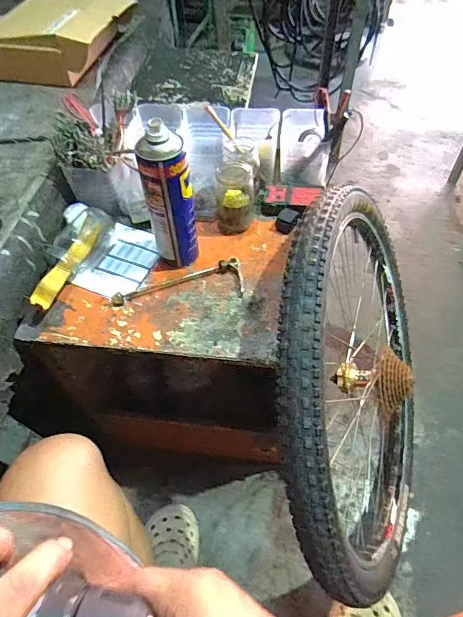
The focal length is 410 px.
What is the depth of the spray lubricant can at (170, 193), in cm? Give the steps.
Edge pixels: (151, 118), (184, 268)
Real size ≈ 21.4 cm
Size in the image = √((184 − 151)² + (268 − 118)²) = 154 px
Distance = focal length × real size ÷ size in the image = 410 × 21.4 ÷ 154 = 57.0 cm
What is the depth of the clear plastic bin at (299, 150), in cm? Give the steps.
Edge pixels: (304, 108), (304, 185)
Real size ≈ 13.8 cm
Size in the image = 185 − 108 = 77 px
Distance = focal length × real size ÷ size in the image = 410 × 13.8 ÷ 77 = 73.5 cm
